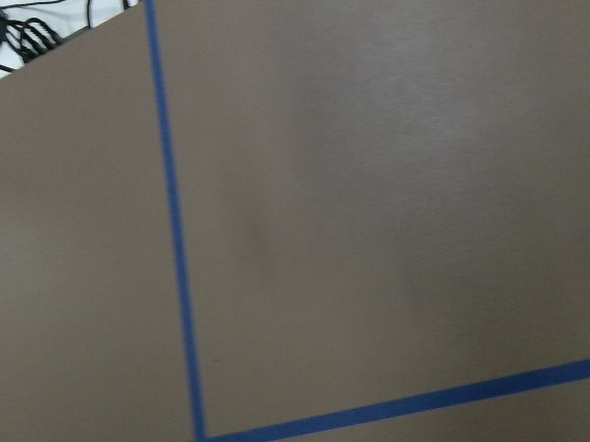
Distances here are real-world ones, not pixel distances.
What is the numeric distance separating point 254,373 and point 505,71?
0.879 ft

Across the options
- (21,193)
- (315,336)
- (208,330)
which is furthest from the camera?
(21,193)

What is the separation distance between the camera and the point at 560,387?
271 mm

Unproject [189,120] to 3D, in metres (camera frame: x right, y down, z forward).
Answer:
(-0.089, -0.085, 0.403)

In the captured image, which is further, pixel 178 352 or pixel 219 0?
pixel 219 0

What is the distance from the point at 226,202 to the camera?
373 mm

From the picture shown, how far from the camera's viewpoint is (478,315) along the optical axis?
0.963ft

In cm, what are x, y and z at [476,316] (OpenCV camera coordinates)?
(11.2, 5.9, 29.4)

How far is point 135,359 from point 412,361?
8.37 inches

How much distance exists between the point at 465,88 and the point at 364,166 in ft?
0.281

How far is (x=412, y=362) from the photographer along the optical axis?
30.1 centimetres

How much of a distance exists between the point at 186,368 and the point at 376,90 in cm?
24.9

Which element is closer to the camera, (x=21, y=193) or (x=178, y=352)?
(x=178, y=352)

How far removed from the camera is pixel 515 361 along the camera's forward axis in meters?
0.281

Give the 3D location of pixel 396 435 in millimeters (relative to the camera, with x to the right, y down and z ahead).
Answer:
(63, 134, 295)

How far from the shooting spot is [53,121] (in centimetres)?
46.0

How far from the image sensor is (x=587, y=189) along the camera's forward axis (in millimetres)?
288

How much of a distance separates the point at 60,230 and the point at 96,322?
0.314ft

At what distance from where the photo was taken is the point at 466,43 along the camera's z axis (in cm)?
33.3

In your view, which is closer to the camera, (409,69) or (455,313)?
(455,313)

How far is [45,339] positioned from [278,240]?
0.228 m

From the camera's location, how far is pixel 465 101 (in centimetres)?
32.5

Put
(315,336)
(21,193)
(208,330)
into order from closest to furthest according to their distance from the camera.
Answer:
(315,336) < (208,330) < (21,193)
